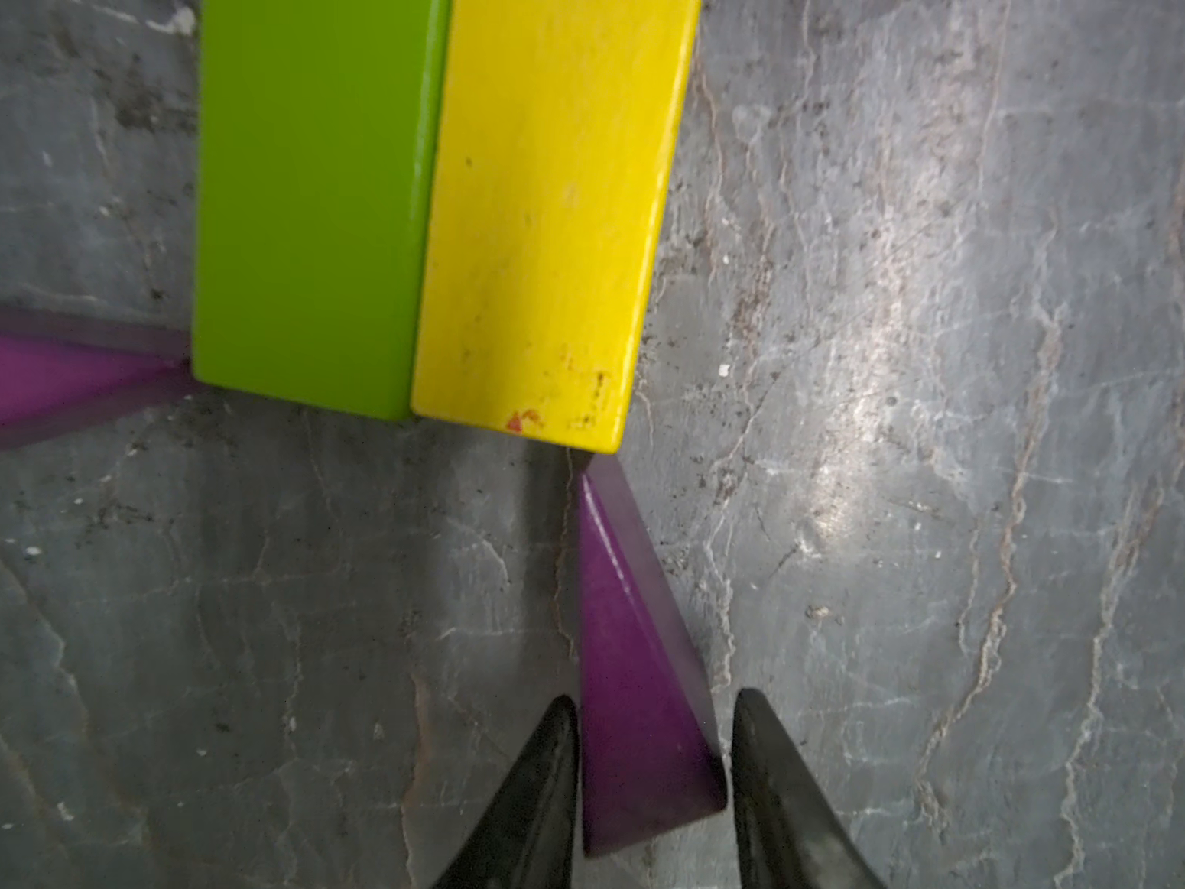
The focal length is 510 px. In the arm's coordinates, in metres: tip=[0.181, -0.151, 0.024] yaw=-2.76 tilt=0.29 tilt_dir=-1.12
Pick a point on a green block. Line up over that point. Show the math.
Green block: at (323, 81)
Where the gripper would land: (655, 728)
Offset right in the picture ≈ -0.038 m
Offset up in the picture ≈ 0.095 m
Picture right, in the arm's axes = (cos(yaw), sin(yaw)) = (cos(-2.76), sin(-2.76)) = (-0.928, -0.372)
Picture up, in the arm's axes = (-sin(yaw), cos(yaw)) = (0.372, -0.928)
Move = offset right * picture right + offset up * picture up = -0.038 * (-0.928, -0.372) + 0.095 * (0.372, -0.928) = (0.071, -0.074) m
Goal = tip + move = (0.181, -0.151) + (0.071, -0.074) = (0.252, -0.225) m
Distance to move = sqrt(0.071^2 + (-0.074)^2) = 0.103 m
Lined up to begin with (within 0.02 m)? 0.103 >= 0.02, so no
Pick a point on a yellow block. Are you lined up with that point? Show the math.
Yellow block: at (567, 74)
Where the gripper would land: (655, 728)
Offset right in the picture ≈ -0.010 m
Offset up in the picture ≈ 0.097 m
Picture right, in the arm's axes = (cos(yaw), sin(yaw)) = (cos(-2.76), sin(-2.76)) = (-0.928, -0.372)
Picture up, in the arm's axes = (-sin(yaw), cos(yaw)) = (0.372, -0.928)
Move = offset right * picture right + offset up * picture up = -0.010 * (-0.928, -0.372) + 0.097 * (0.372, -0.928) = (0.045, -0.086) m
Goal = tip + move = (0.181, -0.151) + (0.045, -0.086) = (0.226, -0.237) m
Distance to move = sqrt(0.045^2 + (-0.086)^2) = 0.097 m
Lined up (within 0.02 m)? 0.097 >= 0.02, so no
